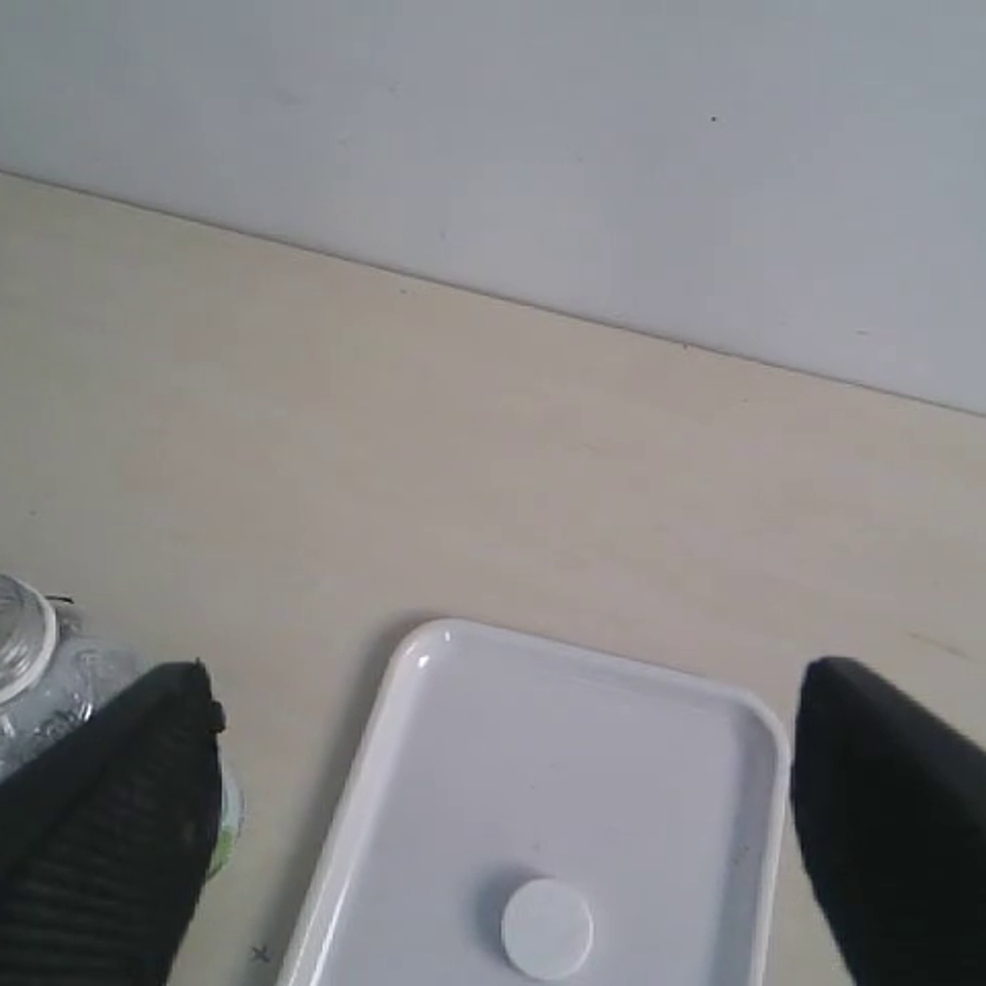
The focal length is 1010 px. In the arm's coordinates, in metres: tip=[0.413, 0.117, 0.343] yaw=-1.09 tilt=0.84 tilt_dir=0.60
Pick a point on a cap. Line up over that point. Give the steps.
Cap: pixel (547, 931)
Where the gripper would land: (588, 918)
Offset right in the image ≈ -0.018 m
Offset up in the image ≈ -0.006 m
Image right, in the arm's axes = (cos(yaw), sin(yaw)) = (cos(-1.09), sin(-1.09)) = (0.462, -0.887)
Image up, in the arm's axes = (-sin(yaw), cos(yaw)) = (0.887, 0.462)
Move = offset right * image right + offset up * image up = -0.018 * (0.462, -0.887) + (-0.006) * (0.887, 0.462) = (-0.014, 0.013) m
Target = tip + move = (0.413, 0.117) + (-0.014, 0.013) = (0.399, 0.130) m
Distance to move = sqrt((-0.014)^2 + 0.013^2) = 0.019 m
Lined up before the move (within 0.02 m)? 0.019 < 0.02, so yes
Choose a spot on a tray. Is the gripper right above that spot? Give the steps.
Tray: pixel (625, 750)
Where the gripper would land: (588, 918)
Offset right in the image ≈ 0.020 m
Offset up in the image ≈ 0.073 m
Image right, in the arm's axes = (cos(yaw), sin(yaw)) = (cos(-1.09), sin(-1.09)) = (0.462, -0.887)
Image up, in the arm's axes = (-sin(yaw), cos(yaw)) = (0.887, 0.462)
Move = offset right * image right + offset up * image up = 0.020 * (0.462, -0.887) + 0.073 * (0.887, 0.462) = (0.074, 0.016) m
Target = tip + move = (0.413, 0.117) + (0.074, 0.016) = (0.487, 0.133) m
Distance to move = sqrt(0.074^2 + 0.016^2) = 0.076 m
Lined up (within 0.02 m)? 0.076 >= 0.02, so no
